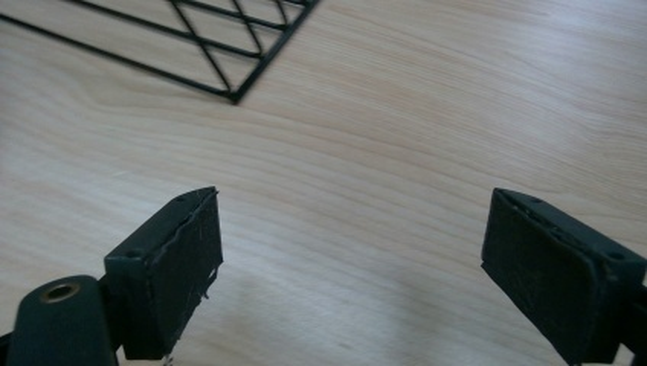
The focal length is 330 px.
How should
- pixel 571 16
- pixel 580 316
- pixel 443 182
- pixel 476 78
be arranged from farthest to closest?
pixel 571 16, pixel 476 78, pixel 443 182, pixel 580 316

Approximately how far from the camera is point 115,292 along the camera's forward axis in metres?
0.062

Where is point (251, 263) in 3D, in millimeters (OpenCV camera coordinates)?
(-27, 31, 126)

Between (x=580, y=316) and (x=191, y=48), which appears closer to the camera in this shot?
(x=580, y=316)

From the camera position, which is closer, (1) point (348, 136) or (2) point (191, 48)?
(1) point (348, 136)

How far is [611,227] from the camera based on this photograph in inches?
5.55

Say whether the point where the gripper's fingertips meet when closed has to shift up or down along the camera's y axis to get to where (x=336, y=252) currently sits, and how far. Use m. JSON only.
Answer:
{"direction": "down", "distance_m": 0.021}

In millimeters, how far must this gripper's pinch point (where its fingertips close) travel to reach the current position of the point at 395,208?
37

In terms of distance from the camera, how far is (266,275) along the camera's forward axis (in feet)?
0.408

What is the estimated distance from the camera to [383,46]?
0.200 m

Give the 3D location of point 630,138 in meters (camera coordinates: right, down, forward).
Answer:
(0.158, -0.023, 0.169)

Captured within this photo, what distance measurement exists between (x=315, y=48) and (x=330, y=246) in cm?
12.4

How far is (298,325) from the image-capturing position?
0.116 m

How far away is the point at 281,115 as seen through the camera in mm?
167

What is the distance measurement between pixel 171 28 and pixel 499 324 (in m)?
0.227

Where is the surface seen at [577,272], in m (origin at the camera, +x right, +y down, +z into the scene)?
(0.048, 0.017, 0.062)

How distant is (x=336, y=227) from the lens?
0.136 metres

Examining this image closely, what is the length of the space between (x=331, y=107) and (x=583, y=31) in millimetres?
186

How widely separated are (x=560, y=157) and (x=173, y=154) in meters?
0.185

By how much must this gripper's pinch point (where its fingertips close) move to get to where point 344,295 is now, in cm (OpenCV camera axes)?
(-0.1, 3.5, 0.9)

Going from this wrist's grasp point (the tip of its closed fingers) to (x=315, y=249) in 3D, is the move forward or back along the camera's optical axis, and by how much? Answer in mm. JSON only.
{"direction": "forward", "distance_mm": 18}

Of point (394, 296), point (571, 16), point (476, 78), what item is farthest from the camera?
point (571, 16)

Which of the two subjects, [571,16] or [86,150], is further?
[571,16]

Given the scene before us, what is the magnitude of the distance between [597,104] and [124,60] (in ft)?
0.860

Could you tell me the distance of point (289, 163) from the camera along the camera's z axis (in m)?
0.152

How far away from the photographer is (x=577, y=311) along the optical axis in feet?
0.206

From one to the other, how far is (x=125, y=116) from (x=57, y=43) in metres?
0.077
